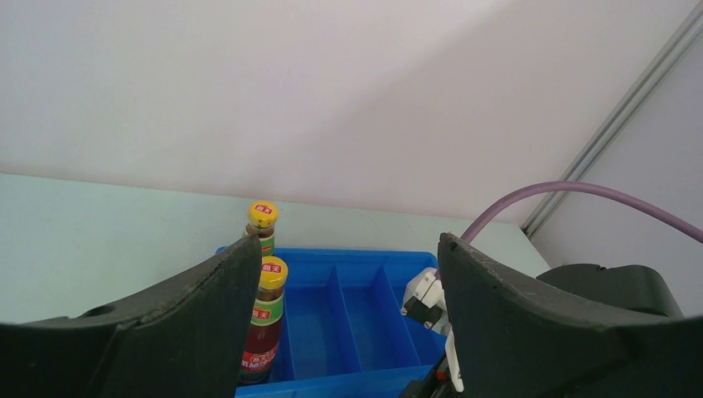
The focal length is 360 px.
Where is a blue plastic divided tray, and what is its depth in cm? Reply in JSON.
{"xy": [355, 350], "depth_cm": 44.7}
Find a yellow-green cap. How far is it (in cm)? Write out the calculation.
Pixel: (274, 269)
Opposite edges: (272, 289), (276, 257)
Apparent size = √((276 - 272)² + (289 - 257)²) = 32 px
True size ≈ 3.1 cm
Depth = focal length · true size / apparent size = 360 · 3.1 / 32 = 34.9 cm
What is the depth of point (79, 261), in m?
0.491
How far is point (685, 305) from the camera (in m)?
0.637
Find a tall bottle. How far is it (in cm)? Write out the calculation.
Pixel: (262, 215)
Opposite edges: (245, 226), (273, 229)
Apparent size = √((273 - 245)² + (229 - 226)²) = 28 px
True size ≈ 3.1 cm
Depth = focal length · true size / apparent size = 360 · 3.1 / 28 = 39.9 cm
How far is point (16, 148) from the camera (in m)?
0.559
